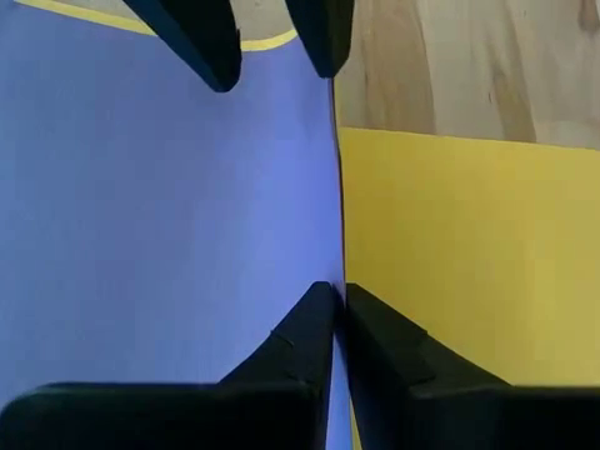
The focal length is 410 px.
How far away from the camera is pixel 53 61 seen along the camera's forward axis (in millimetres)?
142

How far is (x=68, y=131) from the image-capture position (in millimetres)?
138

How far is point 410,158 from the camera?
6.33 inches

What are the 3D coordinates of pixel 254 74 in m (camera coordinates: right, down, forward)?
(-0.017, -0.057, 0.153)

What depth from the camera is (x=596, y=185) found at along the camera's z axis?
0.171 metres

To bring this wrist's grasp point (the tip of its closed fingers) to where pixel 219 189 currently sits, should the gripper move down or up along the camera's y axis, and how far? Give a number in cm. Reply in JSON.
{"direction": "up", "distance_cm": 3.3}

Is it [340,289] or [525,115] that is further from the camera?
[525,115]

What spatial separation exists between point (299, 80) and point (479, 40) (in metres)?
0.083

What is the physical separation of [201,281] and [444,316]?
0.090 m

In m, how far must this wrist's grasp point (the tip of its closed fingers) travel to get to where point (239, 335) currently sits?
0.043

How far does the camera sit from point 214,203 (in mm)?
141

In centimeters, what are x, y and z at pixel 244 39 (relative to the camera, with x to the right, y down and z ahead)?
(-2.2, -7.2, 15.7)

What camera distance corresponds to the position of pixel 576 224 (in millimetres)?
167

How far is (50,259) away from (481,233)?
15.6 centimetres

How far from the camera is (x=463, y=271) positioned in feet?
0.512

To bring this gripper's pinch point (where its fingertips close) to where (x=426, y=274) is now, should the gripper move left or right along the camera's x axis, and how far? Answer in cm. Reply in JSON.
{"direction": "right", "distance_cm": 3.9}

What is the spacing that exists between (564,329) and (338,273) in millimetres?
94

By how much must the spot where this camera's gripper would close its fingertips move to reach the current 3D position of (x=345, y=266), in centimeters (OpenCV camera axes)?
(0.7, -0.5, 4.0)

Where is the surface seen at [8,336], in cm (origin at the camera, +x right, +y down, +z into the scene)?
(-9.2, 3.5, 12.5)

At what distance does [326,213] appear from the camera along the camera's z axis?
148mm

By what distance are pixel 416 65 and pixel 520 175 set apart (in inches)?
2.46

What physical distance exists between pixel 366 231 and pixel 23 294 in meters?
0.118

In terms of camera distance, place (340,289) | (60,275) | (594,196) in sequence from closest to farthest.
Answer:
(340,289) → (60,275) → (594,196)

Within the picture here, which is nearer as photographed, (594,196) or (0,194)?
(0,194)

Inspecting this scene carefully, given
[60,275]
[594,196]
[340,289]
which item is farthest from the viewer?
[594,196]

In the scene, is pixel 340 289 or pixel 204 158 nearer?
pixel 340 289

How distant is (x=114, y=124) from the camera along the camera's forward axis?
0.141 m
